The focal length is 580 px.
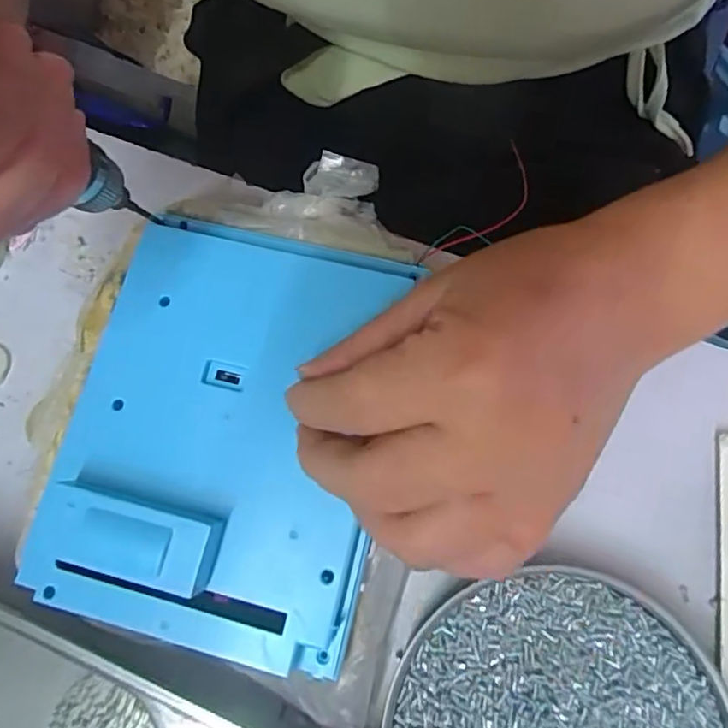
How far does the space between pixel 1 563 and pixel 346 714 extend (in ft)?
0.576

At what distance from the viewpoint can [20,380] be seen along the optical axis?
29.9 centimetres

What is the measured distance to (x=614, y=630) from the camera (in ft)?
0.836

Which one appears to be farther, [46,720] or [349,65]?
[349,65]

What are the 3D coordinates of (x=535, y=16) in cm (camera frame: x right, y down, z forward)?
(6.9, -14.0, 21.5)

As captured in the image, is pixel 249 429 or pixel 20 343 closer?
pixel 249 429

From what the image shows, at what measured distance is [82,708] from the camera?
275 millimetres

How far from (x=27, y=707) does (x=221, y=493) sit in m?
0.145

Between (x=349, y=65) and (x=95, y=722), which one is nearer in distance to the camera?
(x=95, y=722)

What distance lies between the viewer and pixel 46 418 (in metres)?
0.253

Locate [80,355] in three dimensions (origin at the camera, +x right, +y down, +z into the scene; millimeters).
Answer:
(-123, -6, 256)

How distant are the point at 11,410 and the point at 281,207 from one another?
0.556 ft

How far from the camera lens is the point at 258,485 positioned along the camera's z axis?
22.7cm

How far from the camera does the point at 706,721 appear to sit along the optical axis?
245 mm

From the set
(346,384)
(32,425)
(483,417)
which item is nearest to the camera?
(483,417)

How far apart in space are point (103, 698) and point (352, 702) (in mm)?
115

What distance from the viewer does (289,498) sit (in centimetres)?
22.6

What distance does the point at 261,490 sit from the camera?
0.227m

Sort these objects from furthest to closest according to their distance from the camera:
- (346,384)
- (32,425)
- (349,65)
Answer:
(349,65) > (32,425) > (346,384)

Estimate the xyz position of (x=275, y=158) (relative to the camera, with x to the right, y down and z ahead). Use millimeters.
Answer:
(-58, -136, 367)

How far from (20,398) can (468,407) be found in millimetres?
246

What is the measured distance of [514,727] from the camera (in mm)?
256

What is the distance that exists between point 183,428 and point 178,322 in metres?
0.043
